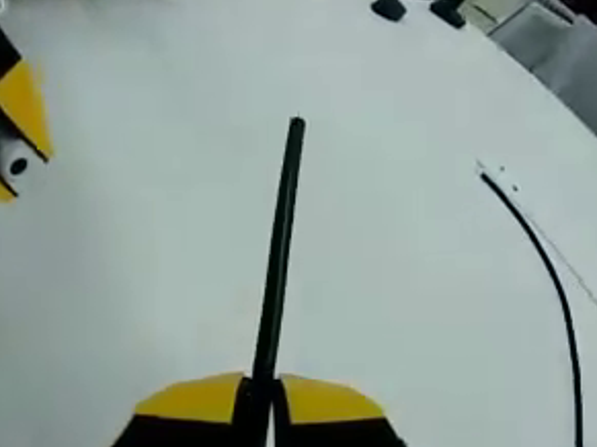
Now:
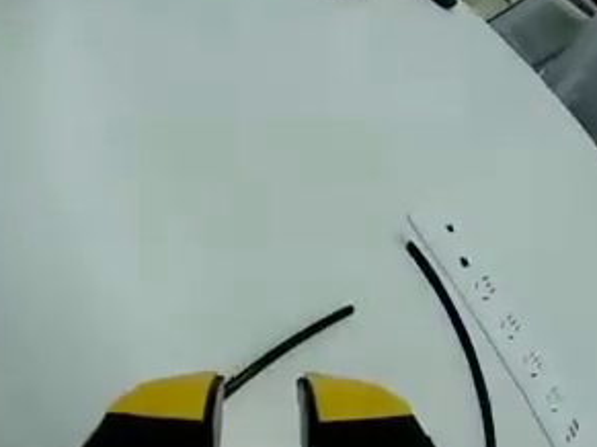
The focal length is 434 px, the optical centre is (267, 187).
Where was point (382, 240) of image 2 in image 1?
[466, 174]
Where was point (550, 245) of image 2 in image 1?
[564, 186]
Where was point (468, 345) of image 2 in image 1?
[530, 234]
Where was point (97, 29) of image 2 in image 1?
[252, 44]
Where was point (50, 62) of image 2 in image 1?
[233, 64]
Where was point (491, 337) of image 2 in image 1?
[541, 233]
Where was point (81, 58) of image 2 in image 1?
[252, 63]
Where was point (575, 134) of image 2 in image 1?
[568, 118]
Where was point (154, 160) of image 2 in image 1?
[331, 126]
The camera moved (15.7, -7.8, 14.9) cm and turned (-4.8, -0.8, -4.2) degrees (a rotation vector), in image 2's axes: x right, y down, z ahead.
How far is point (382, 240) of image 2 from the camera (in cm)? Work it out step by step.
Match in image 1: (466, 174)
Lens distortion: too large to triangulate
Depth ≈ 32.2 cm
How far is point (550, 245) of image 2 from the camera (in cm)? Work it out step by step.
Match in image 1: (564, 186)
Lens distortion: too large to triangulate
Depth ≈ 40.6 cm
